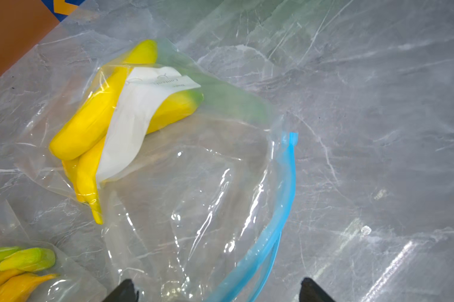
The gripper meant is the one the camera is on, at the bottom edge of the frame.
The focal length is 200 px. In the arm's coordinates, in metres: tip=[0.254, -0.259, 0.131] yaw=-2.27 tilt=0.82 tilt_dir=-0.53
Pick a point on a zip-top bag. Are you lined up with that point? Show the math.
Zip-top bag: pixel (185, 217)
Going straight down, the gripper lands at: (238, 268)
Gap right in the picture: about -0.058 m
Gap up in the picture: about 0.049 m
Picture right, in the arm's axes = (cos(yaw), sin(yaw)) = (cos(-2.27), sin(-2.27)) = (-0.644, -0.765)
Picture up, in the arm's axes = (-sin(yaw), cos(yaw)) = (0.765, -0.644)
Move = gap right * picture right + gap up * picture up = -0.058 * (-0.644, -0.765) + 0.049 * (0.765, -0.644) = (0.075, 0.013) m
Target = tip + move = (0.254, -0.259) + (0.075, 0.013) = (0.329, -0.246) m
Length of the move = sqrt(0.075^2 + 0.013^2) = 0.076 m
Lined up (within 0.02 m)? 0.076 >= 0.02, so no
